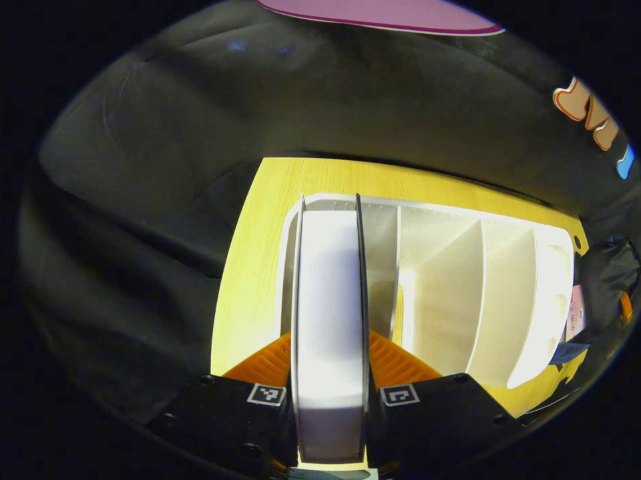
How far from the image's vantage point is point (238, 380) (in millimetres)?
69

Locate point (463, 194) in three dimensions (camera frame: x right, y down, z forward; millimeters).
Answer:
(307, -115, 377)

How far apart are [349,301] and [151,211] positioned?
1.388 ft

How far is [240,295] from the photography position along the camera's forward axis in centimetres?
30.7

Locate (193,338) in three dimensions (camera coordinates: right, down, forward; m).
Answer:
(-0.336, 0.288, 0.432)

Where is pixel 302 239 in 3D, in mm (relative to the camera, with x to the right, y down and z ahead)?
(-11, -1, 129)

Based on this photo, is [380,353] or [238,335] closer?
[380,353]

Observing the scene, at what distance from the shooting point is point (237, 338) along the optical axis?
279 millimetres

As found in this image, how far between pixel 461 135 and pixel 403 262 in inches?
9.71

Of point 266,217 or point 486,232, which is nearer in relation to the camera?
point 486,232

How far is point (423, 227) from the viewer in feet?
0.59

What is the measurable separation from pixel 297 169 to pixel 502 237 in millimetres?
363

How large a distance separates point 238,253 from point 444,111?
397 millimetres

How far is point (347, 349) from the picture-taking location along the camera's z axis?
0.10 metres

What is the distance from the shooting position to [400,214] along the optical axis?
0.17 m

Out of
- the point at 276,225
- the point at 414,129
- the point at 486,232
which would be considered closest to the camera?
the point at 486,232

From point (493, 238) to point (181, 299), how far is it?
2.097 feet

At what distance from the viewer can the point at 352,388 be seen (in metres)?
0.08

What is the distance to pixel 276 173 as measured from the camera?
38.9cm

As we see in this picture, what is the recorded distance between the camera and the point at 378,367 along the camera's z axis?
87 millimetres

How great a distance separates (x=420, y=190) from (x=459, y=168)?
104 millimetres

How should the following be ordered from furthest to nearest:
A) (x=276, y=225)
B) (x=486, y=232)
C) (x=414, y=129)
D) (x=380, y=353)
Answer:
(x=276, y=225)
(x=414, y=129)
(x=486, y=232)
(x=380, y=353)

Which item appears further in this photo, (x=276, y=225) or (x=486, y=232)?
(x=276, y=225)
